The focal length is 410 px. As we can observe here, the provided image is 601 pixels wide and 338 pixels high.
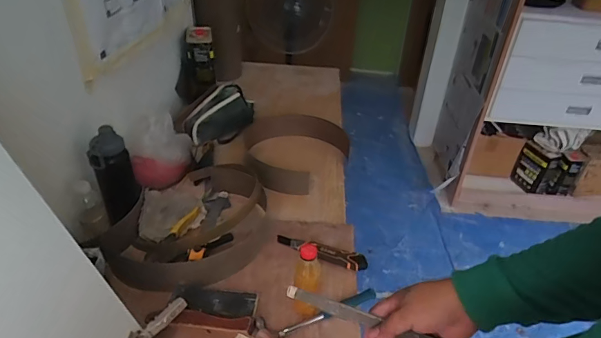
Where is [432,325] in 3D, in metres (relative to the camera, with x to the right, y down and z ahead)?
(0.145, 0.174, 0.444)

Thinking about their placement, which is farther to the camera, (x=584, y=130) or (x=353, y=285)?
(x=584, y=130)

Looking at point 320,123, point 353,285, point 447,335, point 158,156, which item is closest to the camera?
point 447,335

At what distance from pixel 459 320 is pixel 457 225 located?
5.190 feet

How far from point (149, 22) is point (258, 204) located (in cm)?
57.9

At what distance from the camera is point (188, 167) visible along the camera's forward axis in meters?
1.157

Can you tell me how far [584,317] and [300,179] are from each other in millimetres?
816

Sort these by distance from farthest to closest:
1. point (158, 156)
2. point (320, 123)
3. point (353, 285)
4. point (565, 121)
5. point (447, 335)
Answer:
point (565, 121)
point (320, 123)
point (158, 156)
point (353, 285)
point (447, 335)

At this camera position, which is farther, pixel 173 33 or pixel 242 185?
pixel 173 33

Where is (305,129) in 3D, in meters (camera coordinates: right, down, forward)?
(0.018, -0.131, 1.370)

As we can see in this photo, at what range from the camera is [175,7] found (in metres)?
1.354

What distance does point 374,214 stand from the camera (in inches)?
79.12

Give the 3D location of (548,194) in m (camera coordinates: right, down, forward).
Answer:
(1.194, 0.125, 1.931)

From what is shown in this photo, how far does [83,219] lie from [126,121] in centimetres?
27.6

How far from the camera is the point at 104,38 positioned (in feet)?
3.202

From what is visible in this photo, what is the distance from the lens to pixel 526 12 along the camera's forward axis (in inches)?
57.77

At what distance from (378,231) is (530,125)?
2.764 feet

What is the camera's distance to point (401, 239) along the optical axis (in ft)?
6.120

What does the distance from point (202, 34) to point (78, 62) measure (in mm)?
634

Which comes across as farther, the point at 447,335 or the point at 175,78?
the point at 175,78

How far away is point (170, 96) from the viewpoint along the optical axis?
1.492 metres

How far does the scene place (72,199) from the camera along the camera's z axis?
2.938 feet

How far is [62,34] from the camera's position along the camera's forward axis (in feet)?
2.840
